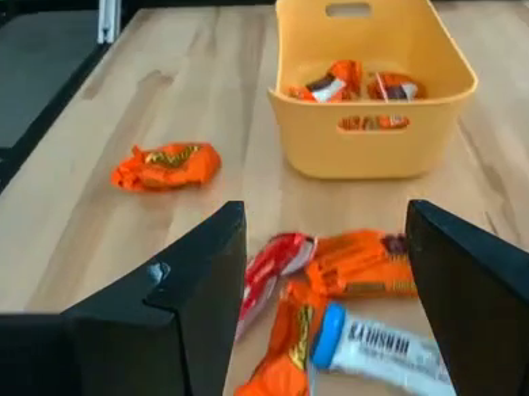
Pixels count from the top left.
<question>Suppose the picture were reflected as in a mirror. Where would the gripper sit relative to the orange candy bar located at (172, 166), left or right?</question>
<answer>Left</answer>
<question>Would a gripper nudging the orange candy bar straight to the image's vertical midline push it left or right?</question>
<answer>Right</answer>
